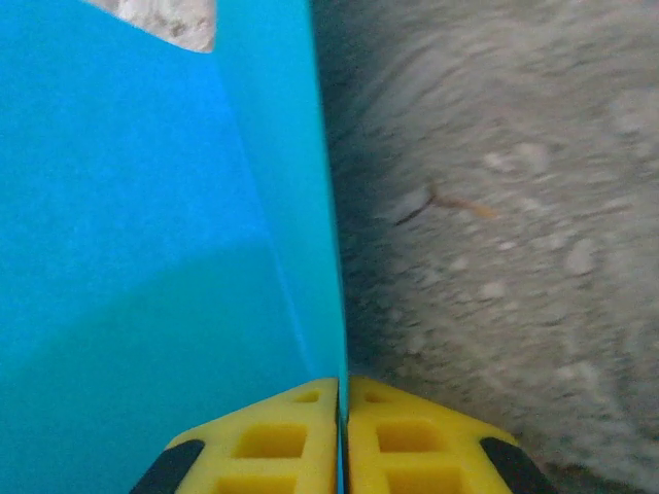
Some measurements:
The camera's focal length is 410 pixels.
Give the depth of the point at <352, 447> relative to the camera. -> 6.1 centimeters
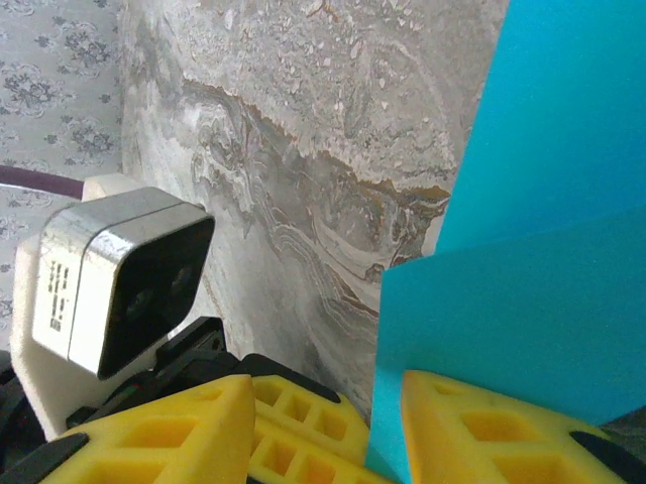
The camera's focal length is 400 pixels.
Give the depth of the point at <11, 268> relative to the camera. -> 52.7 centimeters
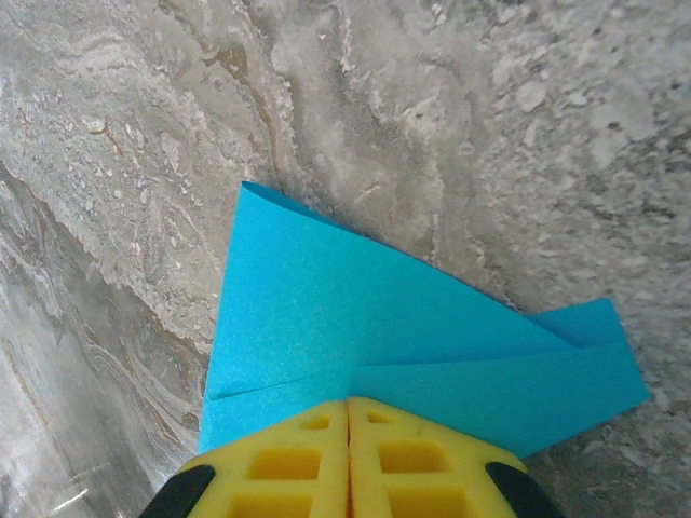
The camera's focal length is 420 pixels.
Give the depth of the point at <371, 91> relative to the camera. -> 7.6 centimeters
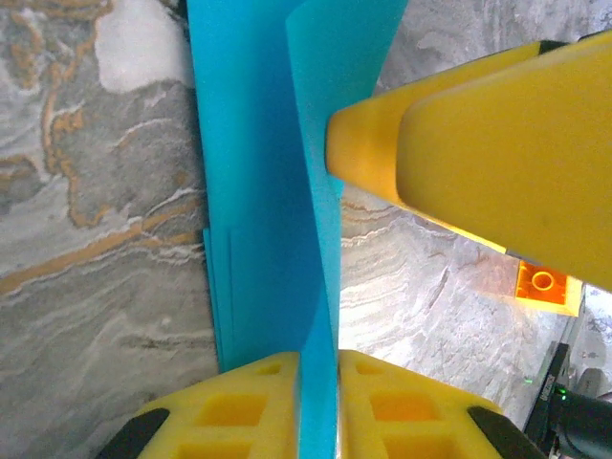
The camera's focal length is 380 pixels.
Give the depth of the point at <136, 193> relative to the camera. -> 6.8 centimeters
